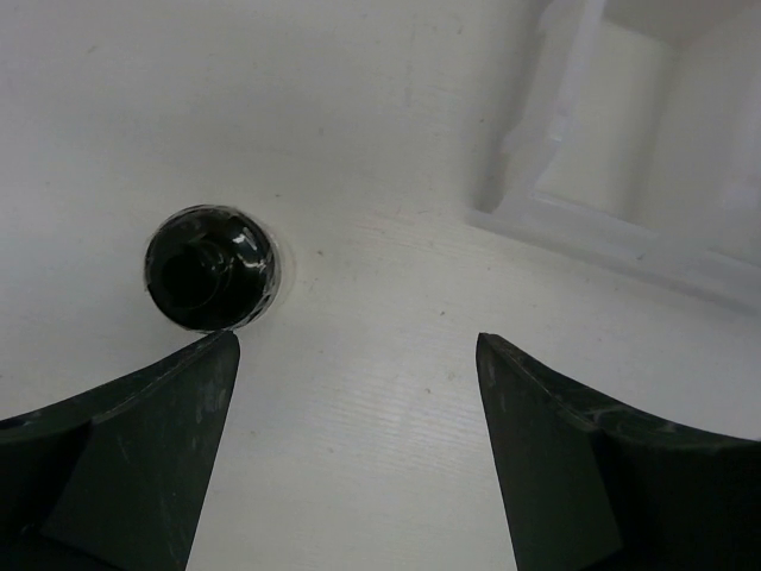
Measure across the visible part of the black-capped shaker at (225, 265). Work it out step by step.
Real size ~ 5.7 cm
Edge pixels: (144, 276), (279, 259)
Size in pixels = sqrt((279 - 144)**2 + (276 - 259)**2) = 136 px
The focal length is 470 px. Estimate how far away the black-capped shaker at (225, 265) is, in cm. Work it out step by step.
Distance = focal length * real size / size in pixels = 470 * 5.7 / 136 = 19.7 cm
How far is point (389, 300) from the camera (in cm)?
32.3
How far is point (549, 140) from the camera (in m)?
0.25
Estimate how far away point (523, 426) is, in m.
0.10
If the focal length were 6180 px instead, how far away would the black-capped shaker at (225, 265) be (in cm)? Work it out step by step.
Distance = focal length * real size / size in pixels = 6180 * 5.7 / 136 = 259.0 cm
